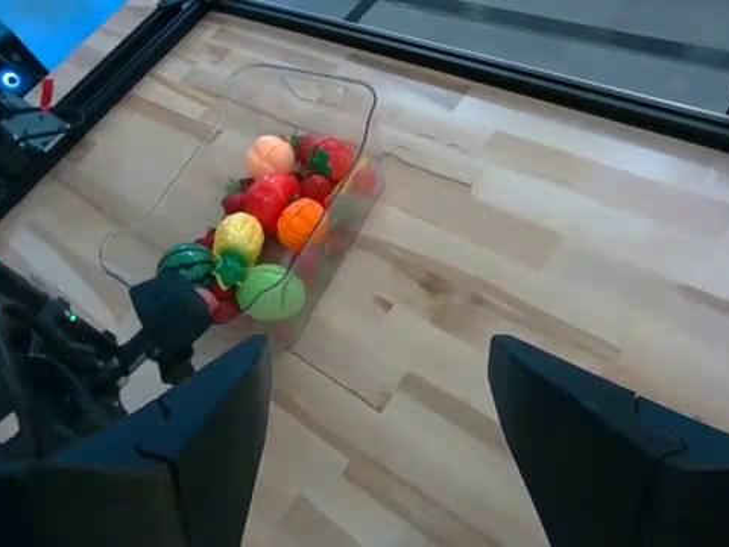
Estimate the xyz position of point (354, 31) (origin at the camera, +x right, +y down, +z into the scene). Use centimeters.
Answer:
(-1.3, -31.0, 63.0)

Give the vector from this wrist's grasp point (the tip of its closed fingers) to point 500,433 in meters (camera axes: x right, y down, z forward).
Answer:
(0.096, 0.104, 0.271)

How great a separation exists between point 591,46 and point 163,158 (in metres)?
1.614

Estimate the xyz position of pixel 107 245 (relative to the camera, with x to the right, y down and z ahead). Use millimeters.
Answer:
(-303, -33, 570)

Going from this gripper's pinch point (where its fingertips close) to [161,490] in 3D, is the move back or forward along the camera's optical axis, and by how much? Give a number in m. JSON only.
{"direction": "back", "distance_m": 0.057}

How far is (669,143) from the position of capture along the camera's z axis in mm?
467

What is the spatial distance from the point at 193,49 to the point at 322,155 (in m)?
0.369

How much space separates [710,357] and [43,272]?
67.6 cm

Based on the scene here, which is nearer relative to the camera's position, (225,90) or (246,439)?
(246,439)

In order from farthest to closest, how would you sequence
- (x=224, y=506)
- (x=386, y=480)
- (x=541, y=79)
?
(x=541, y=79), (x=386, y=480), (x=224, y=506)

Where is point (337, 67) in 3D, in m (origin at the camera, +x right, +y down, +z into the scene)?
(-0.034, -0.259, 0.622)

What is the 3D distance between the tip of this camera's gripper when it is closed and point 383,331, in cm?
33.3

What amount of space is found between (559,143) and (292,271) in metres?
0.293

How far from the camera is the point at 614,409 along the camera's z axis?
73 mm

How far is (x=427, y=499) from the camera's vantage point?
0.370 m

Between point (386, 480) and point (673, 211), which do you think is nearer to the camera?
point (386, 480)

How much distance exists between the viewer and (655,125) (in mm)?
473

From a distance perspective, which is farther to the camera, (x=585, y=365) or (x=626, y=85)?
(x=626, y=85)

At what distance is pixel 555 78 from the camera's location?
51.7cm

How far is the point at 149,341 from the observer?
34.6 cm

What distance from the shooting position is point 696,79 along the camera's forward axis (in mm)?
1534

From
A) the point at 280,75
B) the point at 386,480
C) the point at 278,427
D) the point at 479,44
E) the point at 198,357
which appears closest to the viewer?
the point at 386,480

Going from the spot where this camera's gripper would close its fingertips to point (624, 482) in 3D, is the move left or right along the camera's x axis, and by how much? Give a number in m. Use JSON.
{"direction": "right", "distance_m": 0.028}

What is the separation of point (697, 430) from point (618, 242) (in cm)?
40.8

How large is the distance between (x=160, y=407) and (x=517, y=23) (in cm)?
208.6

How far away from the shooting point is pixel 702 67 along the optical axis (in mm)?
1553

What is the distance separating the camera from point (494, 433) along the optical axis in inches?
15.02
